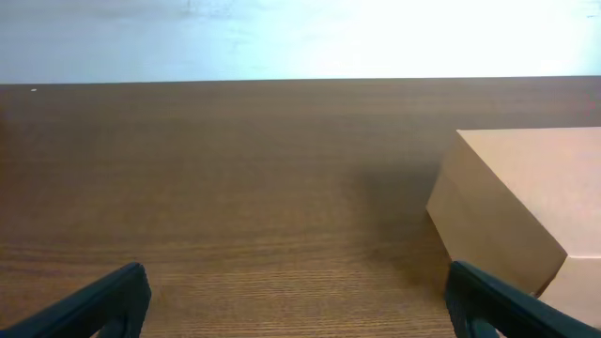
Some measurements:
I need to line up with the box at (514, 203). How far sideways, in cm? Best guess: 14.2 cm right.
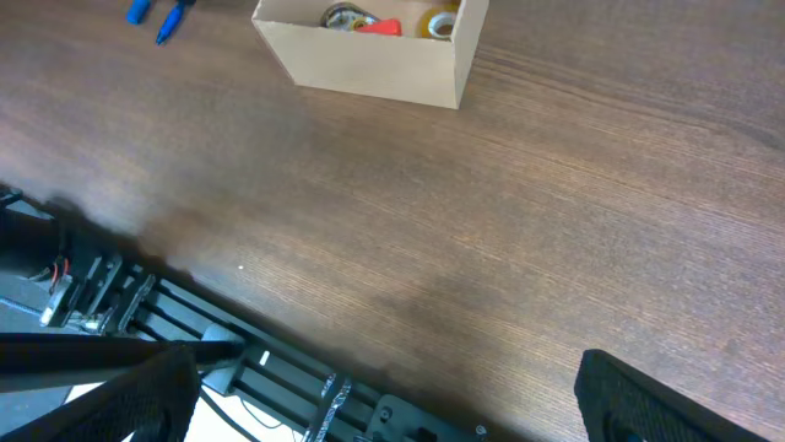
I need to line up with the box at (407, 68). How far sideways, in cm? Best guess: 1.5 cm right.
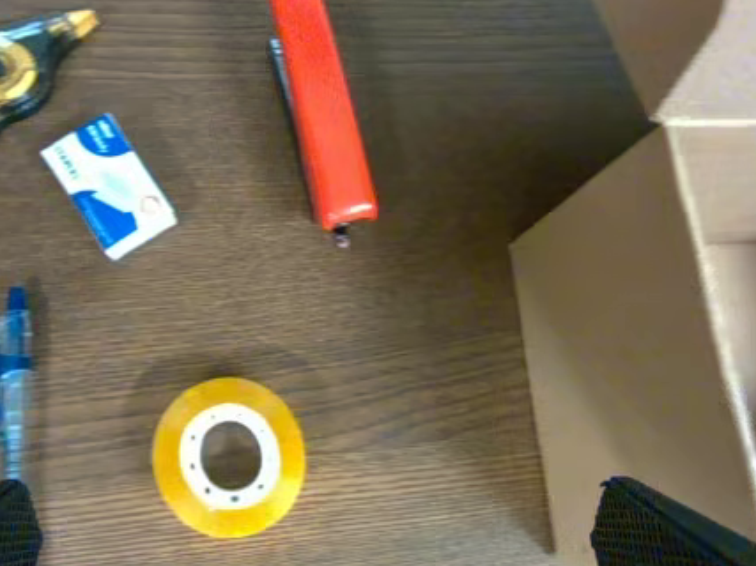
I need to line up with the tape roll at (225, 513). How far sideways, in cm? Best guess: 3.3 cm left.
